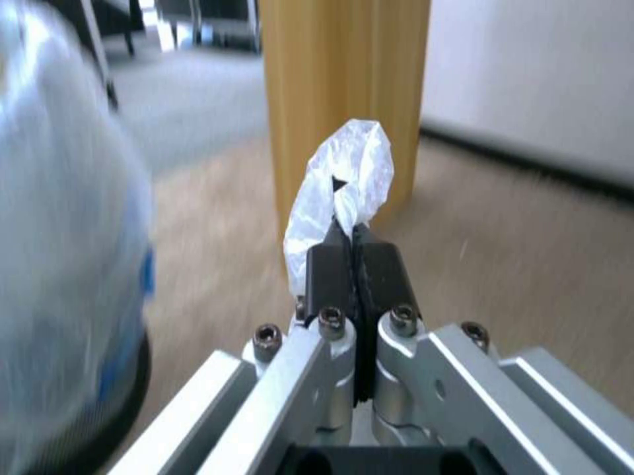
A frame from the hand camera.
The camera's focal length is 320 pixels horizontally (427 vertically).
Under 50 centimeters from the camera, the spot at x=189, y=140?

Nope.

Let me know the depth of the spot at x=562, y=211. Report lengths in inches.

It's roughly 27.2 inches from the lens.

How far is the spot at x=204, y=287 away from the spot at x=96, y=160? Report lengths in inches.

Looks like 16.1 inches.

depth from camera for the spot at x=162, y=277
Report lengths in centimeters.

61.1 centimeters or so.

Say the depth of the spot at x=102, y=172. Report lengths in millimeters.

Roughly 196 millimeters from the viewpoint.

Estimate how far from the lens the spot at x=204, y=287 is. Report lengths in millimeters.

Its depth is about 583 millimeters.

